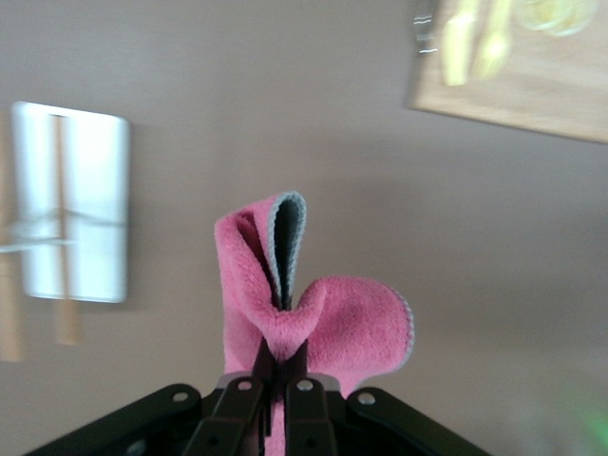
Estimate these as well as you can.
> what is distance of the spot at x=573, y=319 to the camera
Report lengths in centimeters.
62.1 cm
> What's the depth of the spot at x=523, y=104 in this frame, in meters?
0.476 m
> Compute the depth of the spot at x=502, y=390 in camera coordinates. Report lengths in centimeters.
65.2 cm
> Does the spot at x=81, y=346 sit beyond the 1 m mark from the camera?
nope
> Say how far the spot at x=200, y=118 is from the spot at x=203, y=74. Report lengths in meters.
0.048 m
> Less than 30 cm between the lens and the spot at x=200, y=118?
nope
